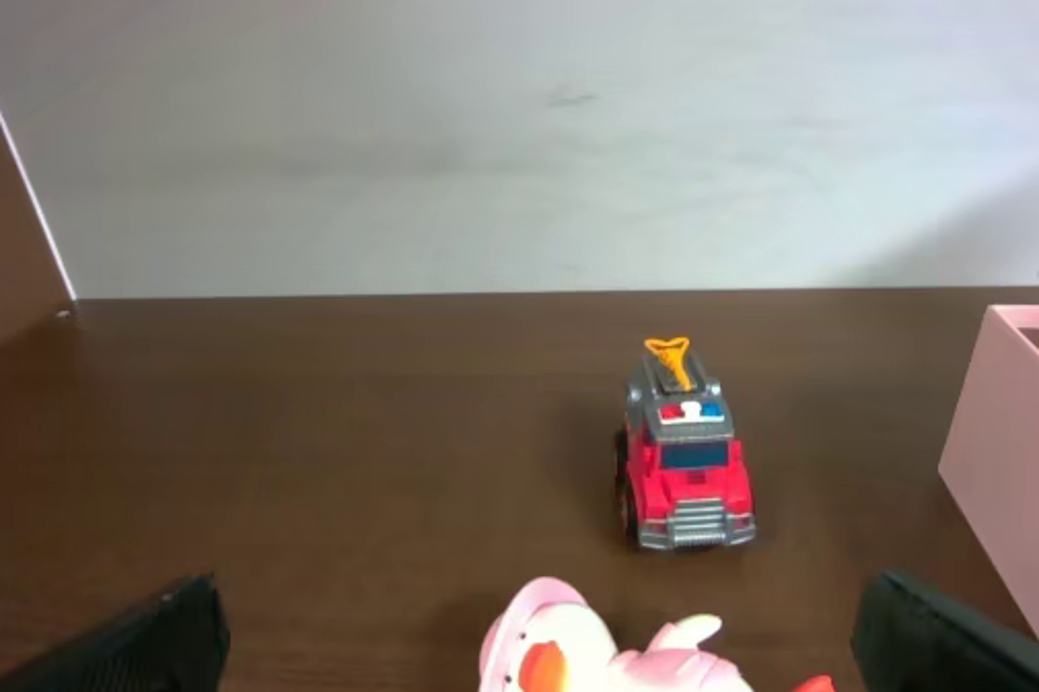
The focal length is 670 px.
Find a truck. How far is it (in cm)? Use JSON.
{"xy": [682, 476], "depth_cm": 32.6}
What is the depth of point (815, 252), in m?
0.593
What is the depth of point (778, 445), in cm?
40.8
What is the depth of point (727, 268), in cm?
60.8
